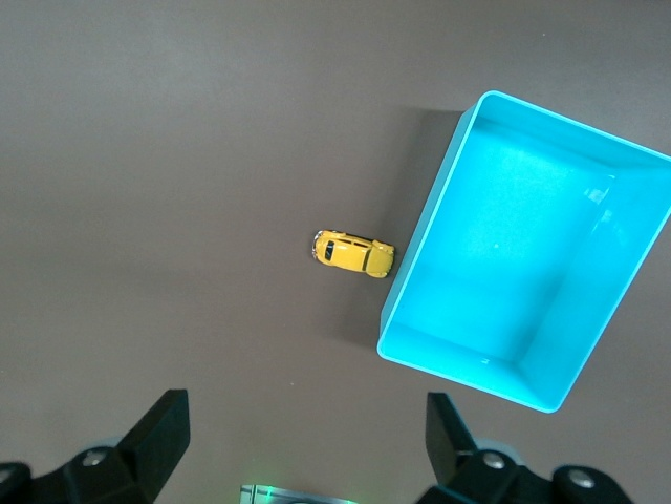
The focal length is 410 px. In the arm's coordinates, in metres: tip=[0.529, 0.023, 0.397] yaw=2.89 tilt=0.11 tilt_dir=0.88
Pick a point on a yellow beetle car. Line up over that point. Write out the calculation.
Yellow beetle car: pixel (339, 249)
Where the gripper would land: (341, 235)
Offset right in the picture ≈ -0.003 m
Offset up in the picture ≈ -0.017 m
Picture right, in the arm's axes = (cos(yaw), sin(yaw)) = (cos(2.89), sin(2.89)) = (-0.969, 0.249)
Picture up, in the arm's axes = (-sin(yaw), cos(yaw)) = (-0.249, -0.969)
Move = offset right · picture right + offset up · picture up = -0.003 · (-0.969, 0.249) + (-0.017) · (-0.249, -0.969) = (0.007, 0.016) m
New position = tip + move = (0.529, 0.023) + (0.007, 0.016) = (0.536, 0.039) m
Distance to move = √(0.007² + 0.016²) = 0.017 m
Already lined up (within 0.02 m)? 0.017 < 0.02, so yes
